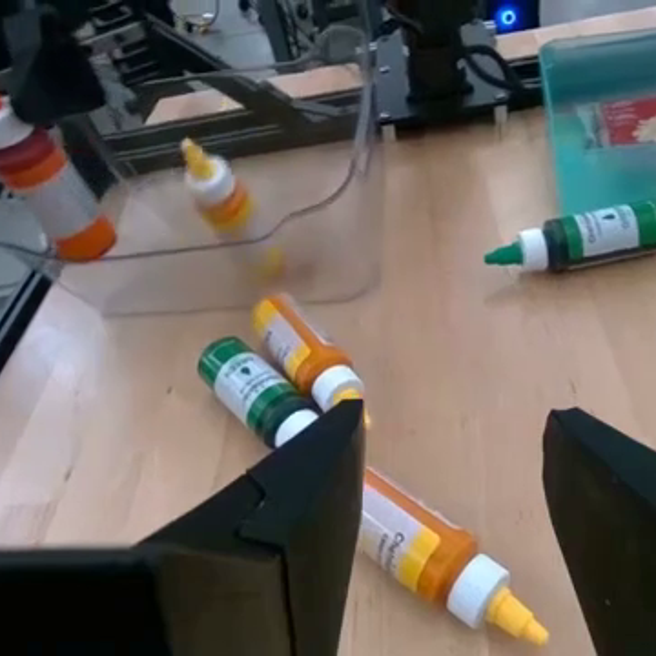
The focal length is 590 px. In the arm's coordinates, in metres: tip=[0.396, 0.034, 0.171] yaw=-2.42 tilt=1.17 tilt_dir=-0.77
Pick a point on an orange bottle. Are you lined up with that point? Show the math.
Orange bottle: pixel (420, 547)
Spot straight below the gripper: below the image
Gap right in the image ≈ -0.032 m
Gap up in the image ≈ 0.050 m
Image right, in the arm's axes = (cos(yaw), sin(yaw)) = (cos(-2.42), sin(-2.42)) = (-0.751, -0.661)
Image up, in the arm's axes = (-sin(yaw), cos(yaw)) = (0.661, -0.751)
Move = gap right × image right + gap up × image up = -0.032 × (-0.751, -0.661) + 0.050 × (0.661, -0.751) = (0.057, -0.016) m
New position = tip + move = (0.396, 0.034) + (0.057, -0.016) = (0.453, 0.018) m
Distance to move = √(0.057² + (-0.016)²) = 0.059 m
Lined up (within 0.02 m)? 0.059 ≥ 0.02, so no
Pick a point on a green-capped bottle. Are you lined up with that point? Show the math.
Green-capped bottle: pixel (615, 234)
Spot straight below the gripper: below the image
Gap right in the image ≈ 0.098 m
Gap up in the image ≈ 0.247 m
Image right, in the arm's axes = (cos(yaw), sin(yaw)) = (cos(-2.42), sin(-2.42)) = (-0.751, -0.661)
Image up, in the arm's axes = (-sin(yaw), cos(yaw)) = (0.661, -0.751)
Move = gap right × image right + gap up × image up = 0.098 × (-0.751, -0.661) + 0.247 × (0.661, -0.751) = (0.090, -0.250) m
New position = tip + move = (0.396, 0.034) + (0.090, -0.250) = (0.486, -0.216) m
Distance to move = √(0.090² + (-0.250)²) = 0.266 m
Lined up (within 0.02 m)? 0.266 ≥ 0.02, so no
